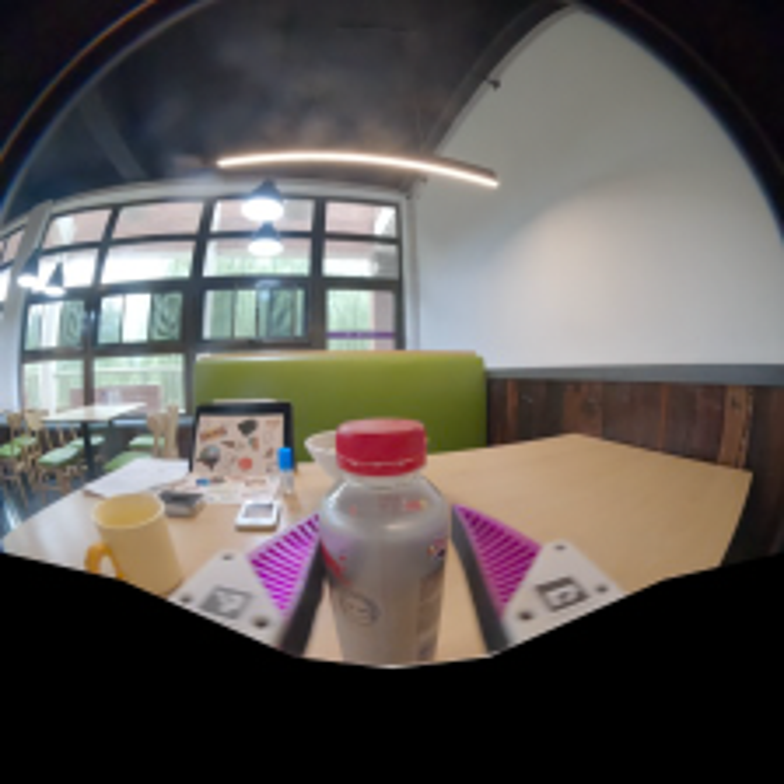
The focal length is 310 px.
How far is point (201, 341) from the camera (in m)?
2.478
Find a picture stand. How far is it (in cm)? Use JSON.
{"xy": [239, 442], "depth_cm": 60.8}
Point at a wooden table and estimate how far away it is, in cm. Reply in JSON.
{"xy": [631, 502], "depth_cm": 34.7}
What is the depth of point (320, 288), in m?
2.891
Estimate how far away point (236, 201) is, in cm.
246.1
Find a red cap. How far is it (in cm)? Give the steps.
Pixel: (383, 446)
Endpoints: (337, 448), (425, 448)
Apparent size = 425 - 337 = 88 px
Real size ≈ 3.6 cm
Distance from the camera = focal length · real size / apparent size = 310 · 3.6 / 88 = 12.7 cm
